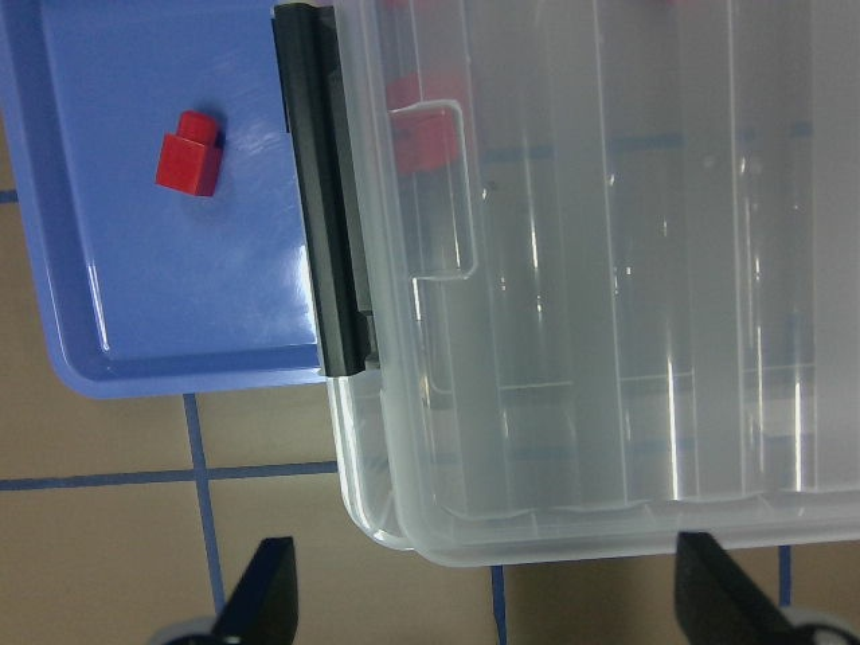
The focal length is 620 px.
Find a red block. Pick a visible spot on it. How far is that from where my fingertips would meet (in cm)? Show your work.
Where the fingertips would meet: pixel (481, 548), depth ≈ 16.0 cm
Red block: pixel (190, 164), depth ≈ 44.1 cm
Forward = object depth − fingertip depth = 44.1 − 16.0 = 28.1 cm
Right of the fingertips ≈ -18.5 cm
Down from the fingertips ≈ -17.1 cm
Straight-line distance = √(forward² + right² + down²) = √(28.1² + (-18.5)² + (-17.1)²) = 37.7 cm
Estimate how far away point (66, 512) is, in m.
0.528
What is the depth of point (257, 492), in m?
0.520
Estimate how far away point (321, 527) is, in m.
0.525
